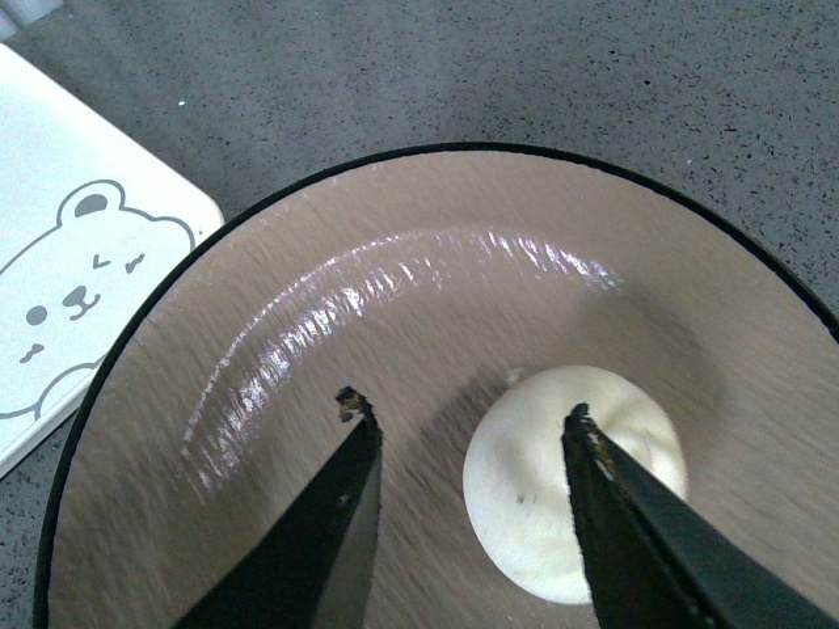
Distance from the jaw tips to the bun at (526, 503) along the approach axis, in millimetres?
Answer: 10
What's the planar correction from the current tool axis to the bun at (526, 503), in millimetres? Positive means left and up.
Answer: [-17, -32]
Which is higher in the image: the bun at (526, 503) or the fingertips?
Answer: the fingertips
